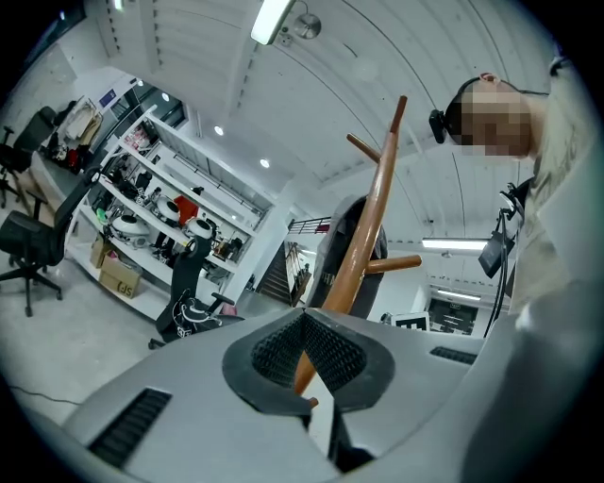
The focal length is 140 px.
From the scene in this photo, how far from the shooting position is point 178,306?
0.772m

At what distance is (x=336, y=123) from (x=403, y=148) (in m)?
0.789

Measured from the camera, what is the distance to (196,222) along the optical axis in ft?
4.594

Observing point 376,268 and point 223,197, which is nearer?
point 376,268

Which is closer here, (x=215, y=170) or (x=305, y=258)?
(x=215, y=170)

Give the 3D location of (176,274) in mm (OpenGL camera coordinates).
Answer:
(-793, -226, -738)

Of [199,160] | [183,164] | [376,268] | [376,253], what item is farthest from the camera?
[183,164]

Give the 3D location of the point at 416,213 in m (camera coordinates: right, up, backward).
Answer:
(1.817, 0.407, -1.840)

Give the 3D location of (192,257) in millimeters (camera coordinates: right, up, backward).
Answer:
(-732, -119, -849)

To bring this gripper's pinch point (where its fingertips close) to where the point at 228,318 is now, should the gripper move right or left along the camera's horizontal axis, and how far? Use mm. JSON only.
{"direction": "left", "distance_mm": 696}

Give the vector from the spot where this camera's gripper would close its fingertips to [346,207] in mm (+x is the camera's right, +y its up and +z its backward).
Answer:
(72, 109, -121)

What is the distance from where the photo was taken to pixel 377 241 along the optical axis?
226 mm

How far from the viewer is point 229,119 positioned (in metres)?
1.653

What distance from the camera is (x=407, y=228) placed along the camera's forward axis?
7.464ft

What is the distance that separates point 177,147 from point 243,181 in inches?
41.92

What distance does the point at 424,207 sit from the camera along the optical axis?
5.420 ft

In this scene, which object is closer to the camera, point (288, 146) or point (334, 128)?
point (334, 128)

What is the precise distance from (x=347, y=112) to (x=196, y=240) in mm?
1826

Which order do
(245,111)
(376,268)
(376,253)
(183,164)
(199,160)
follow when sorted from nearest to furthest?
(376,268) → (376,253) → (199,160) → (245,111) → (183,164)

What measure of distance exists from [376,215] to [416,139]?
136.3 centimetres

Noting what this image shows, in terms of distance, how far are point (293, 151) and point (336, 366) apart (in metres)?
2.498

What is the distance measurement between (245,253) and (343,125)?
6.413 ft

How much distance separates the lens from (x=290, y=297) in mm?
4653

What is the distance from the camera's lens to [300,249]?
586.7 cm

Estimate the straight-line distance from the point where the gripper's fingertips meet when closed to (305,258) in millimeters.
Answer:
5567

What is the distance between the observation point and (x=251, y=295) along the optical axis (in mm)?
3608

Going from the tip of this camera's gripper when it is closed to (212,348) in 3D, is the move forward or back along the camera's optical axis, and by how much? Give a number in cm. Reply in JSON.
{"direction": "back", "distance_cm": 5.2}
